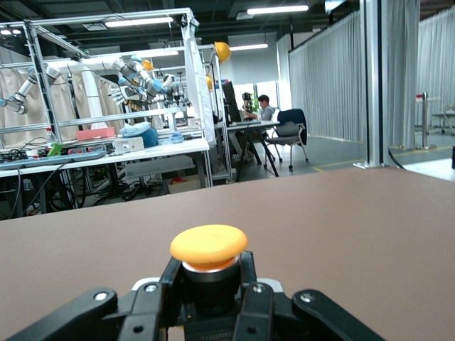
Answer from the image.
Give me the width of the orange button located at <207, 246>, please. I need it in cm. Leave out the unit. 3.4
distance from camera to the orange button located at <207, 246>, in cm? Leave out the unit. 11.9
